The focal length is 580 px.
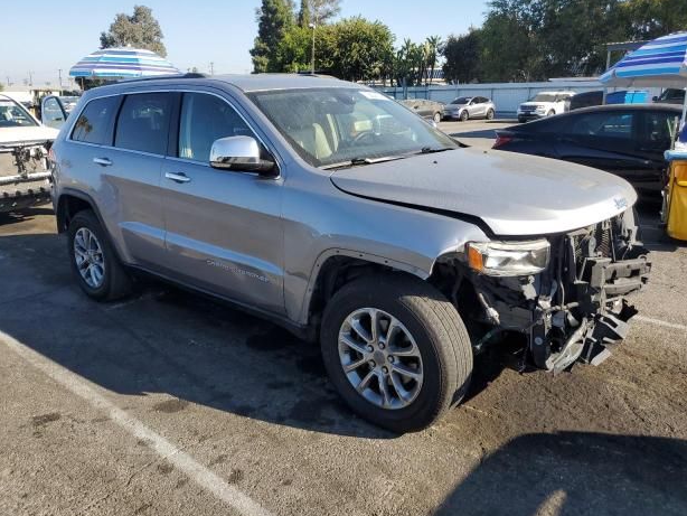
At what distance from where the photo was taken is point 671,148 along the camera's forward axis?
773 cm

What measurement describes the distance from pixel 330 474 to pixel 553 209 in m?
1.70

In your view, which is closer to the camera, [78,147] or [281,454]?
[281,454]

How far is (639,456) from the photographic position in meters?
2.93

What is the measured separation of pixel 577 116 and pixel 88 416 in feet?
25.1

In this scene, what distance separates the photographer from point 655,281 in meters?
5.49

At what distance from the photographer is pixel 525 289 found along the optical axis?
285 centimetres

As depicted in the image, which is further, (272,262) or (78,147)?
(78,147)

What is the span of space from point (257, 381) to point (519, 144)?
21.0 ft

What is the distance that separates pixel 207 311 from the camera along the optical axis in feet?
16.3

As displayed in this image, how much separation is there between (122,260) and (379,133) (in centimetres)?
242

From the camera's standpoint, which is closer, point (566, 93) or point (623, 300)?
point (623, 300)

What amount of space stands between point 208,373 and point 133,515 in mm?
1350

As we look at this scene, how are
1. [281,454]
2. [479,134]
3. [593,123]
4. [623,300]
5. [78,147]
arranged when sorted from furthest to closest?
[479,134] → [593,123] → [78,147] → [623,300] → [281,454]

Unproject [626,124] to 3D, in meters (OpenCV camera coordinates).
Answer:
(3.90, -1.84, 8.06)

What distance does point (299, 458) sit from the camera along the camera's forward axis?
2986 millimetres

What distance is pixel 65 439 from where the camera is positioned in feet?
10.5

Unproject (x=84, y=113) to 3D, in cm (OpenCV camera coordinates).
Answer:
(-233, -130, 521)

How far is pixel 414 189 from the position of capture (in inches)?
119

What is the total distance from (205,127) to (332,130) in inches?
36.4

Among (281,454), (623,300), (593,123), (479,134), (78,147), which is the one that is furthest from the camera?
(479,134)

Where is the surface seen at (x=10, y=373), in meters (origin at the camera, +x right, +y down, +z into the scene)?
(-2.29, 0.79, 3.98)

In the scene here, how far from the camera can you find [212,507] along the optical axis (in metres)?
2.65
